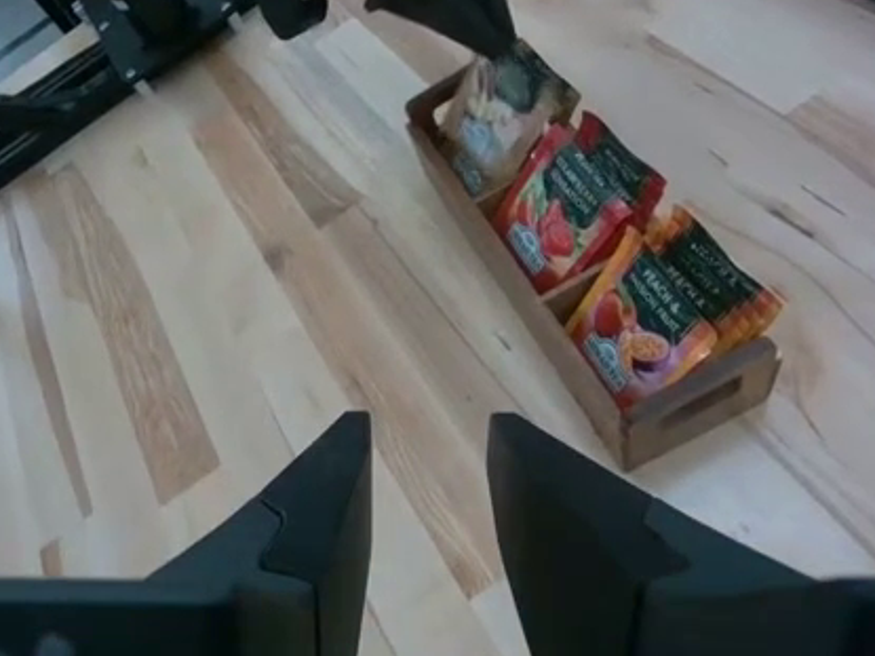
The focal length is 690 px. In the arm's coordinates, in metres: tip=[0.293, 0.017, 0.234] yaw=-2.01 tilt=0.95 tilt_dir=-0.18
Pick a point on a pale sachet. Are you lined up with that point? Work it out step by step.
Pale sachet: pixel (496, 104)
Spot straight below the gripper: (575, 628)
Offset right in the image ≈ 0.002 m
Offset up in the image ≈ 0.271 m
Image right, in the arm's axes = (cos(yaw), sin(yaw)) = (cos(-2.01), sin(-2.01)) = (-0.425, -0.905)
Image up, in the arm's axes = (-sin(yaw), cos(yaw)) = (0.905, -0.425)
Move = offset right · image right + offset up · image up = 0.002 · (-0.425, -0.905) + 0.271 · (0.905, -0.425) = (0.244, -0.117) m
Goal = tip + move = (0.293, 0.017) + (0.244, -0.117) = (0.537, -0.100) m
Length of the move = √(0.244² + (-0.117)²) = 0.271 m
Lined up (within 0.02 m)? 0.271 ≥ 0.02, so no
